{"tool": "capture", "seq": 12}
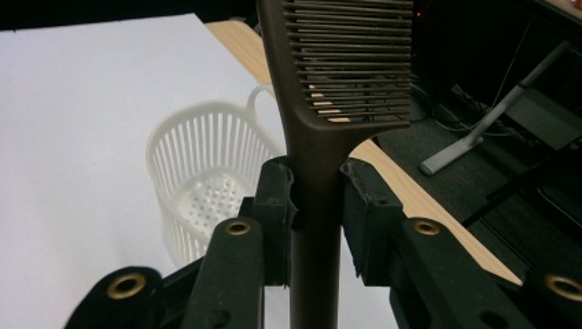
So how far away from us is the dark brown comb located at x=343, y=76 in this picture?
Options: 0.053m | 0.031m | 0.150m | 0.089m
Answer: 0.089m
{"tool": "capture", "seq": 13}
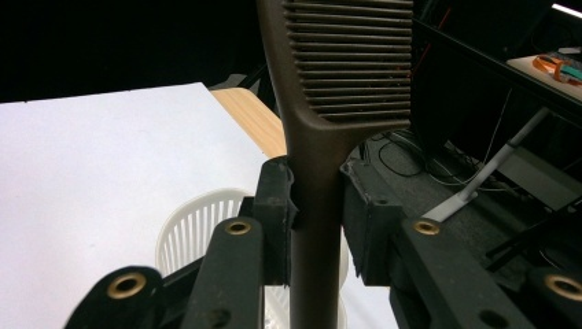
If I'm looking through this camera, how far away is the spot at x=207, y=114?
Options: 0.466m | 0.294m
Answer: 0.466m
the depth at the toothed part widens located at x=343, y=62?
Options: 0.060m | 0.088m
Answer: 0.088m
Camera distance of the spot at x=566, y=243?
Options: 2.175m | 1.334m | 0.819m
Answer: 0.819m
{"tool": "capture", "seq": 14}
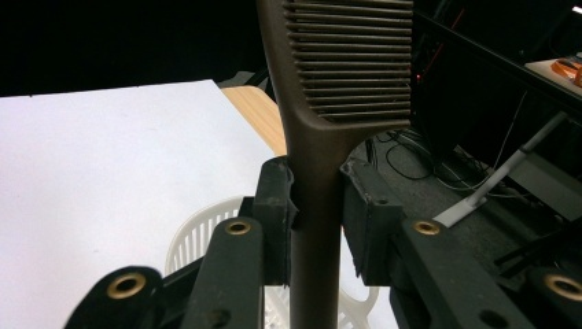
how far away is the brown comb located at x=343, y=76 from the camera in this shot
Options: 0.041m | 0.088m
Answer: 0.088m
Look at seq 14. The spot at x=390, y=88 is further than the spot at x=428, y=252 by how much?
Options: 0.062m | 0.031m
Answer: 0.031m
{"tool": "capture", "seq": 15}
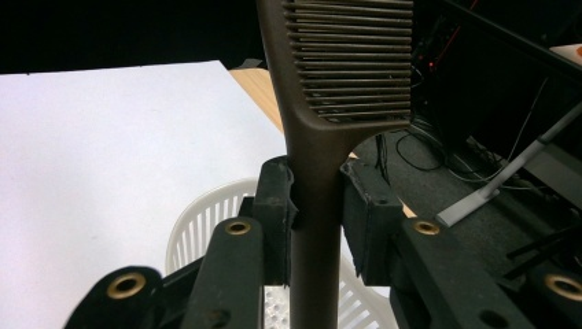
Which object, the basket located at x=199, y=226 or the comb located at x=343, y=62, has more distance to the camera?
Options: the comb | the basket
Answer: the basket
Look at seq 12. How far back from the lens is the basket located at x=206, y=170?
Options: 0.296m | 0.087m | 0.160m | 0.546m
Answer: 0.296m
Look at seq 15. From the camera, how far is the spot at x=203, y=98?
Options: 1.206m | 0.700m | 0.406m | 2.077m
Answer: 0.406m
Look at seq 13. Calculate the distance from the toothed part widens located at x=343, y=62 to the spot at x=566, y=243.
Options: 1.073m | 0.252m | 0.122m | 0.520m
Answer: 1.073m
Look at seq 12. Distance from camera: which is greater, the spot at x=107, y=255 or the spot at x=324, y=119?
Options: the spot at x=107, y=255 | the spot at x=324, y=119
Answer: the spot at x=107, y=255
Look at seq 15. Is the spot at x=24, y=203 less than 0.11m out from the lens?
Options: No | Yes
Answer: No
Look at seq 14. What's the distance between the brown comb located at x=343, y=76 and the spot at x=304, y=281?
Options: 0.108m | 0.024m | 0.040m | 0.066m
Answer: 0.066m
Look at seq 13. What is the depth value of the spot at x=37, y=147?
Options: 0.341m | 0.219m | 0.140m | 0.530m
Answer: 0.341m
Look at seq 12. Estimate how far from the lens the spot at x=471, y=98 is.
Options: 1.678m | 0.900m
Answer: 1.678m
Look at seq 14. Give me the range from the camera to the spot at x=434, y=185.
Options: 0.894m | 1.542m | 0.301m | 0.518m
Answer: 1.542m
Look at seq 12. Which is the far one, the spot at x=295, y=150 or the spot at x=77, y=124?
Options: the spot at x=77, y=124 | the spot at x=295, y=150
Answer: the spot at x=77, y=124
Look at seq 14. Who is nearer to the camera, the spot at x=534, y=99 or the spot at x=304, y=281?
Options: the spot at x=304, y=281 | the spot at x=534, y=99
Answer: the spot at x=304, y=281
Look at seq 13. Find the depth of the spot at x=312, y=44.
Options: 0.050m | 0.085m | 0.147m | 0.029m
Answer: 0.085m
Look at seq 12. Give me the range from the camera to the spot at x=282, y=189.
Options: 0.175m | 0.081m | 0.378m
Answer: 0.081m
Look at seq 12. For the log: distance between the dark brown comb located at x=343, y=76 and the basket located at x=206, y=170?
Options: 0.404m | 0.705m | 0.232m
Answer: 0.232m
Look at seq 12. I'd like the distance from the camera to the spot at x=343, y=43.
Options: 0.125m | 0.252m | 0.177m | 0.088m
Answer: 0.088m
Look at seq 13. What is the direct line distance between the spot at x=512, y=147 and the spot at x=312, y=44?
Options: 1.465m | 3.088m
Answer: 1.465m
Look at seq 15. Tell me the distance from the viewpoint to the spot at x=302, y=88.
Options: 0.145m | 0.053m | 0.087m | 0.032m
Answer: 0.087m
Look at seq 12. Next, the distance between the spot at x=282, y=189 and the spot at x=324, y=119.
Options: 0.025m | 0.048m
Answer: 0.025m
